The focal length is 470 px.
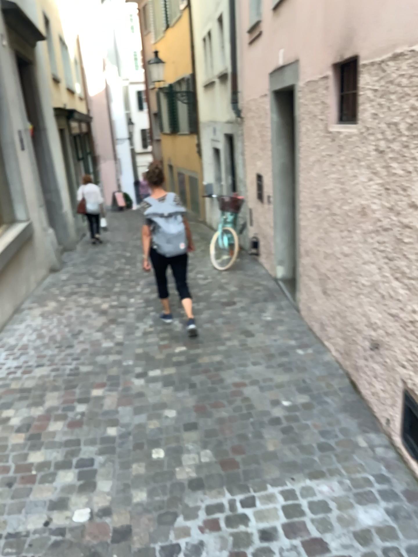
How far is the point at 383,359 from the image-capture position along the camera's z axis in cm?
244

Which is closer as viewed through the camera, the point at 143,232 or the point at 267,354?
the point at 267,354

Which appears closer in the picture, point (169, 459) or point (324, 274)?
point (169, 459)

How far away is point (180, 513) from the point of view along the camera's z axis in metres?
2.10

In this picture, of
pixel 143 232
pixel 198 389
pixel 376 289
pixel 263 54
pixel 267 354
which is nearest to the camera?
pixel 376 289

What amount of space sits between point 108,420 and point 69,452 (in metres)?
0.37

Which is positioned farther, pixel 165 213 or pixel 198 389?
pixel 165 213

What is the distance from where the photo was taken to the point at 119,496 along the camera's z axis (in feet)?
7.39

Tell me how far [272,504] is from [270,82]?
11.7 ft

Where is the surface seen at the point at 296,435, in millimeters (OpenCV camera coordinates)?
(484, 895, 2596)

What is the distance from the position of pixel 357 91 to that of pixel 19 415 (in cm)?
277

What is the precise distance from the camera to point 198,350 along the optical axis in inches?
155

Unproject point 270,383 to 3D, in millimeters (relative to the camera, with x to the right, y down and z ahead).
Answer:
(422, 755, 3223)

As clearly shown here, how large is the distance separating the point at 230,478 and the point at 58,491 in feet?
2.75

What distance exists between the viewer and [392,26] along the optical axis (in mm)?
2059

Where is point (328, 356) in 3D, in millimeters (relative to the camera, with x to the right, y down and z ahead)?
(889, 622, 3479)

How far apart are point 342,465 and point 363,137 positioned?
1.67 metres

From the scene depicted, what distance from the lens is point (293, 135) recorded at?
411 centimetres

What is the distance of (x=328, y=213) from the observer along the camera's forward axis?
3.20 m

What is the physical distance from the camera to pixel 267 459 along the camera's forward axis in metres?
2.42

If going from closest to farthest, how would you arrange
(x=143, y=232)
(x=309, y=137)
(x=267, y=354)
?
(x=309, y=137), (x=267, y=354), (x=143, y=232)

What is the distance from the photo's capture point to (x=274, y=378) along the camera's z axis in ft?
10.8

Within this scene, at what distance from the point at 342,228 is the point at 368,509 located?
5.20 feet
